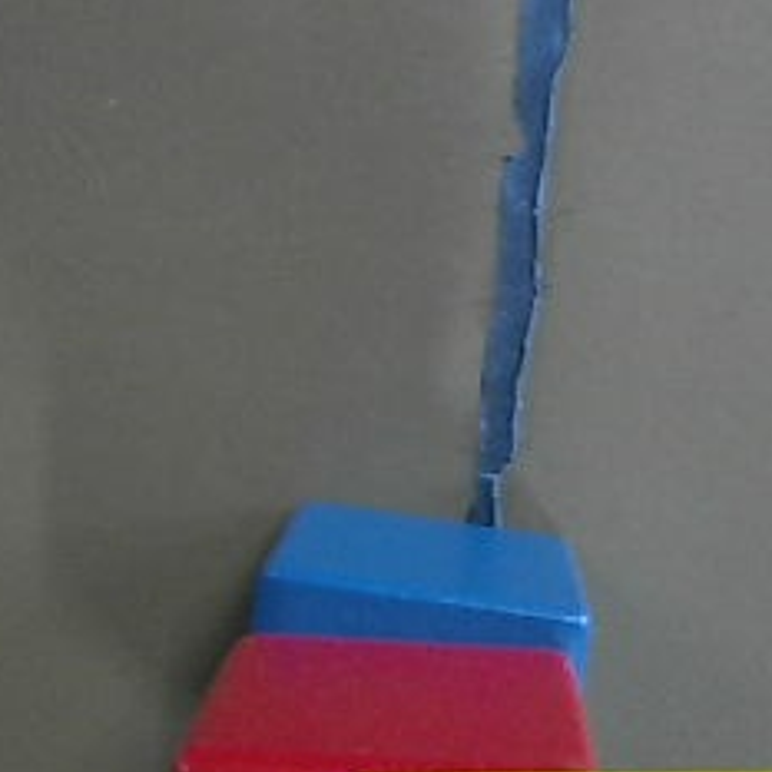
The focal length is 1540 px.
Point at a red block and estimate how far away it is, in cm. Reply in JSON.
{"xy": [306, 714], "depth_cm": 19.3}
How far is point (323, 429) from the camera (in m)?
0.274
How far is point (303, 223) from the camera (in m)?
0.273
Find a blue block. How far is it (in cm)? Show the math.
Location: (352, 571)
Edges: (267, 564), (589, 606)
Span in the image = √((589 − 267)² + (606 − 564)²) = 325 px
True span ≈ 4.9 cm
Distance from the camera = focal length × true span / span in the image = 1540 × 4.9 / 325 = 23.2 cm
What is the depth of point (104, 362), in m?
0.273
